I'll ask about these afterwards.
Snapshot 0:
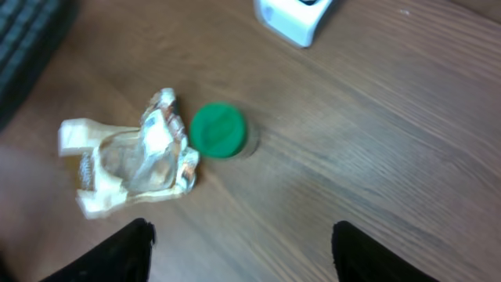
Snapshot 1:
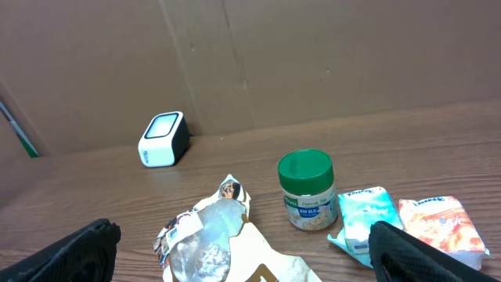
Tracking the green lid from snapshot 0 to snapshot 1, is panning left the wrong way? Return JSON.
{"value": "yes"}

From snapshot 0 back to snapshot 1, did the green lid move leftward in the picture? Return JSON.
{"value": "no"}

